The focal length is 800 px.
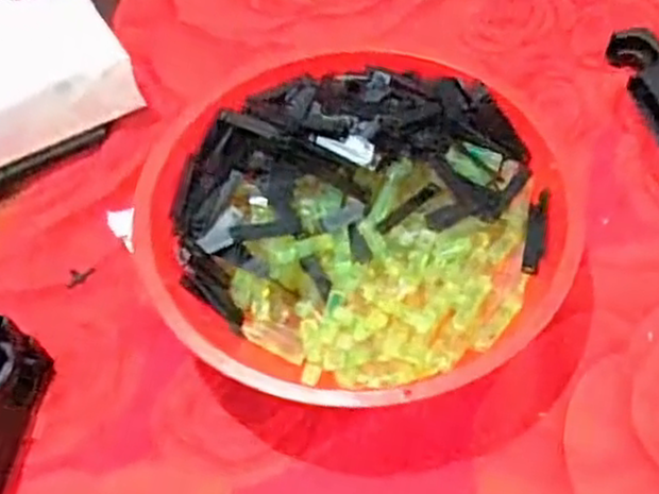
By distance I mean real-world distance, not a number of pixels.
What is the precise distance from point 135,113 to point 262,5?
147 millimetres

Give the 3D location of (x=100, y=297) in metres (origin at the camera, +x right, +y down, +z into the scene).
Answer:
(-0.146, 0.033, 0.518)

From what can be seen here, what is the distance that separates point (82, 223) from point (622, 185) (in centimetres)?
36.8

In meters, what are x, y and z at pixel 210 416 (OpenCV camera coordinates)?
(-0.069, 0.099, 0.467)

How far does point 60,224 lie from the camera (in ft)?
1.82

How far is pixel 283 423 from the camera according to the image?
1.519 feet

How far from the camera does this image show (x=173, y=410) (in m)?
0.47

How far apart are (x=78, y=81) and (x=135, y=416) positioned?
0.23 metres

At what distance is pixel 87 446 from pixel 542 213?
0.981 feet

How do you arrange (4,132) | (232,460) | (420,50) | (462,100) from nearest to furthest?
(232,460) → (462,100) → (4,132) → (420,50)

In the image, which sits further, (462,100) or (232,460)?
(462,100)

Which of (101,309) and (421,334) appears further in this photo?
(101,309)

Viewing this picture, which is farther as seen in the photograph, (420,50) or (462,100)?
(420,50)

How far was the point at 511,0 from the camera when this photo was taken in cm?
64.8

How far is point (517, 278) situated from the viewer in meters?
0.46

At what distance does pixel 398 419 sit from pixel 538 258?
0.415 ft

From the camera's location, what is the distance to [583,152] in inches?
21.35

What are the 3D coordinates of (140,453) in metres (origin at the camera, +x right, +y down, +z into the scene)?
(-0.108, 0.119, 0.461)

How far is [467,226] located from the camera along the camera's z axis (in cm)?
48.1

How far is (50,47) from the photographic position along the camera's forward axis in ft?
1.83

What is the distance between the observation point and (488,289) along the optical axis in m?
0.46

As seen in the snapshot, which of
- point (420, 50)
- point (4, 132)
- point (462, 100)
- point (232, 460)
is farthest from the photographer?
point (420, 50)

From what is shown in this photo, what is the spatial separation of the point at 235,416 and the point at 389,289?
0.389 feet
